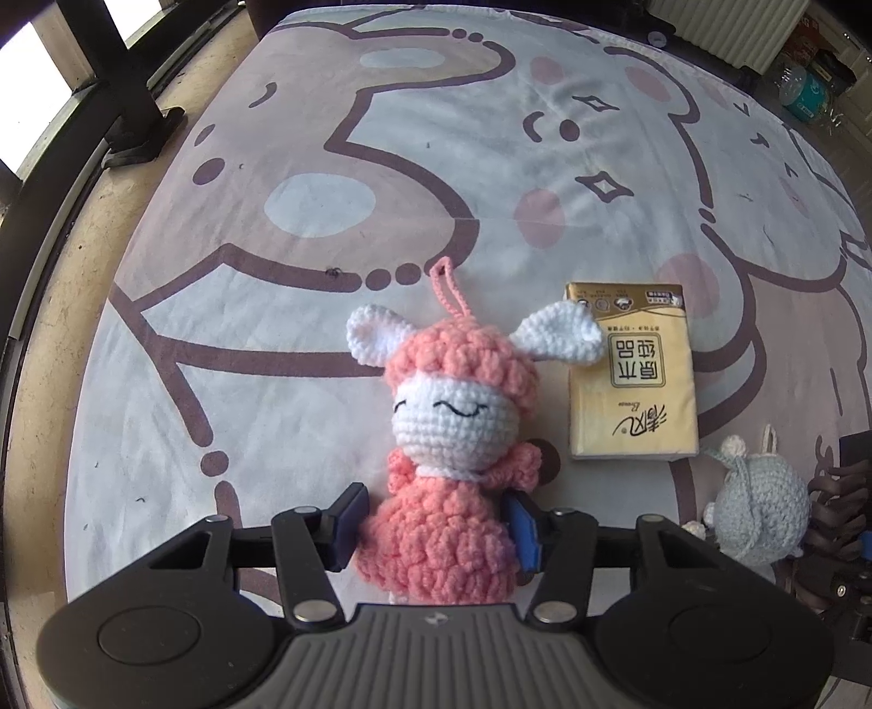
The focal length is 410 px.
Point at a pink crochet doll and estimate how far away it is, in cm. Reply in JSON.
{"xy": [464, 382], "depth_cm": 12.9}
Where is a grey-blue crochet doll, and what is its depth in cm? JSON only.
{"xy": [758, 515], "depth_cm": 12.0}
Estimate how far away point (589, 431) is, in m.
0.15
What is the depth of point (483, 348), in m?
0.13
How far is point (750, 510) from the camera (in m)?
0.12
